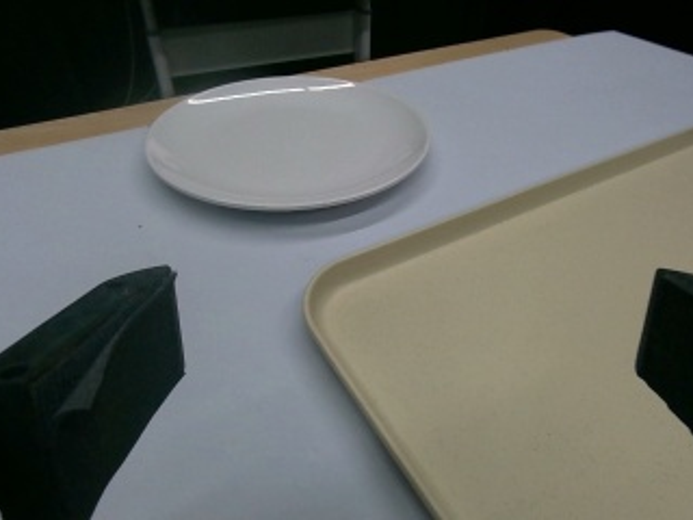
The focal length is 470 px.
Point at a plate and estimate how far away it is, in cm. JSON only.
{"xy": [289, 144], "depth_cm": 35.0}
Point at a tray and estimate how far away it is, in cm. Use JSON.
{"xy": [477, 319], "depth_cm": 23.0}
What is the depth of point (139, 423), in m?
0.075
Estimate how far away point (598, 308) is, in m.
0.237
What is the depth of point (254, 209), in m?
0.276
